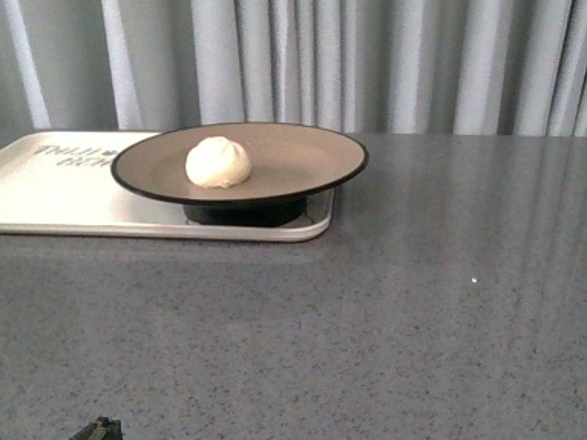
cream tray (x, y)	(20, 193)
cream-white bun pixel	(219, 161)
